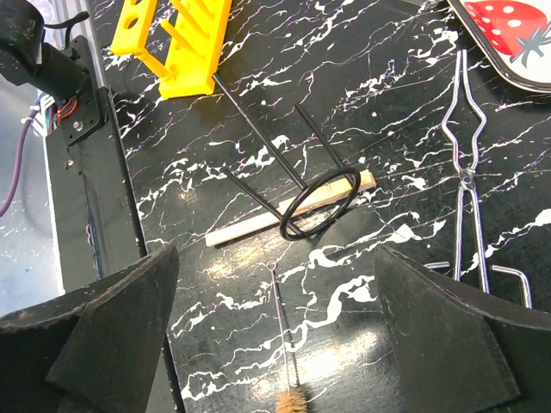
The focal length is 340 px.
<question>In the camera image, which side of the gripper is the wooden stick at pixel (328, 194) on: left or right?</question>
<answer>Right</answer>
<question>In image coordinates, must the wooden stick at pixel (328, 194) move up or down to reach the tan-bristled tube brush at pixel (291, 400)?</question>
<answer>Down</answer>
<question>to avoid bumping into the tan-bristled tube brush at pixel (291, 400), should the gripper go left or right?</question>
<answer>Left</answer>
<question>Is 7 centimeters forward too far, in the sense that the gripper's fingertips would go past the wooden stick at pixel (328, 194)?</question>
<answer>No</answer>
